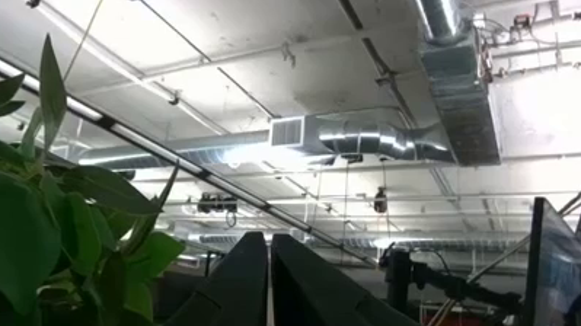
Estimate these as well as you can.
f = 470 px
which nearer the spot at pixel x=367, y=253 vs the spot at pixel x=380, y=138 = spot at pixel x=380, y=138
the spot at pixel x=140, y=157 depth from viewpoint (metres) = 5.0
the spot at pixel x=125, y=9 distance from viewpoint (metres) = 3.3
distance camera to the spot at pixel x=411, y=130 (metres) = 4.4
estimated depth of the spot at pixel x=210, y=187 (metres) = 5.3
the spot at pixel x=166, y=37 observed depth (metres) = 3.5
